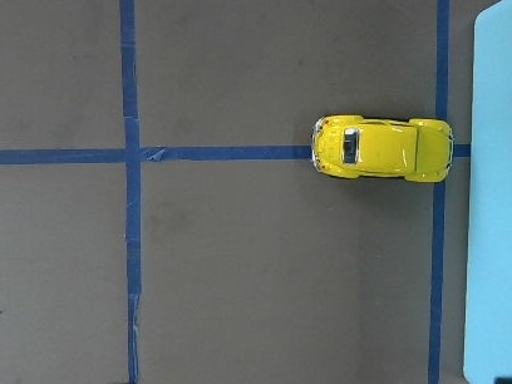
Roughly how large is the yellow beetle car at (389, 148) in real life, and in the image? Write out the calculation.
Physical size ≈ 10.5 cm
Endpoints: (311, 145), (452, 151)
Apparent size = √((452 - 311)² + (151 - 145)²) = 141 px
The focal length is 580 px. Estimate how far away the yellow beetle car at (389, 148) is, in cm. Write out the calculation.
Distance = focal length × physical size / apparent size = 580 × 10.5 / 141 = 43.2 cm
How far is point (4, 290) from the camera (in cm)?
40.9
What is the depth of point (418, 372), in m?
0.476
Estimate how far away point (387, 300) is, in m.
0.465
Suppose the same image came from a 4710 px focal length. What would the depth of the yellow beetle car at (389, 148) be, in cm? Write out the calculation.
Distance = focal length × physical size / apparent size = 4710 × 10.5 / 141 = 350.7 cm
